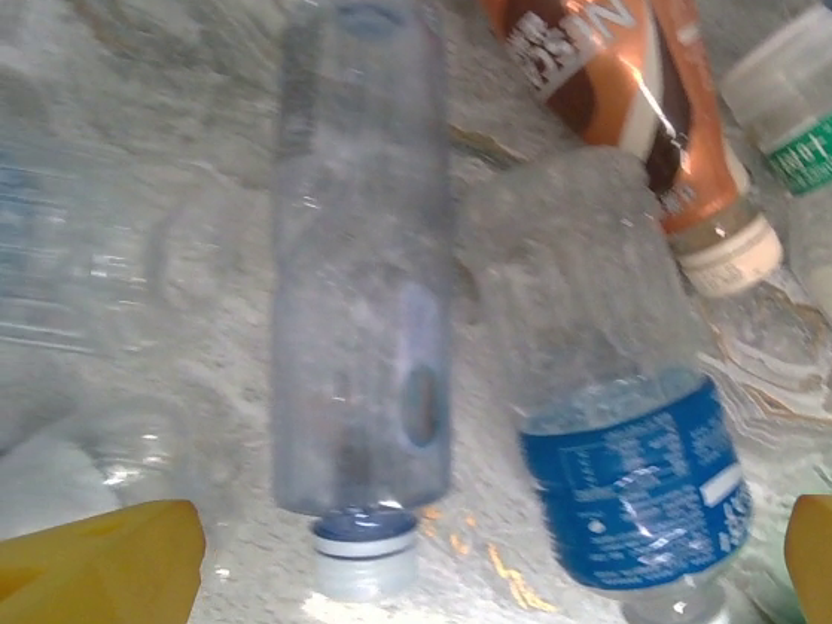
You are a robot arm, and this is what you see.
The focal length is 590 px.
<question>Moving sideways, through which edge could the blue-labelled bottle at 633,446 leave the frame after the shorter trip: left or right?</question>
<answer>right</answer>
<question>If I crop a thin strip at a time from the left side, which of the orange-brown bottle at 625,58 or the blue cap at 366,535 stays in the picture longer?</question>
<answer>the orange-brown bottle</answer>
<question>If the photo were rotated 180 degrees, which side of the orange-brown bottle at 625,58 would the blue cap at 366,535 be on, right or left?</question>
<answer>right</answer>
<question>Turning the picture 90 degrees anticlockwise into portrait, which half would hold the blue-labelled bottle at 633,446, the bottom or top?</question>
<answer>top</answer>
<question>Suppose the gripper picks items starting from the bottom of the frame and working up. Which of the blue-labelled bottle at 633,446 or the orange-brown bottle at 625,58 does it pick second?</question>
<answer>the orange-brown bottle</answer>
